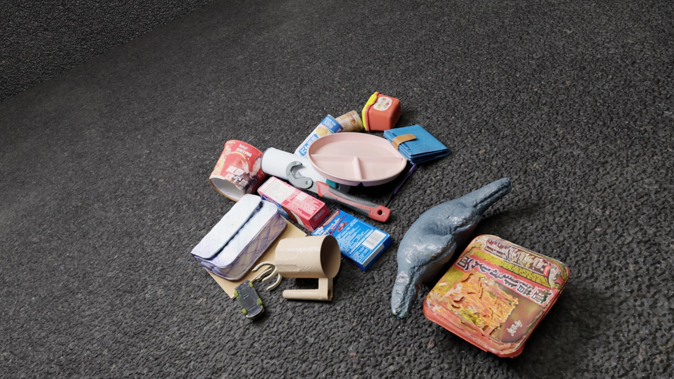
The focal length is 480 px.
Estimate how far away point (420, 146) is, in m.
1.102
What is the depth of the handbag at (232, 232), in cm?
106.5
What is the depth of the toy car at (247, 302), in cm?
95.2
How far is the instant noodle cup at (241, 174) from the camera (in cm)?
121.7
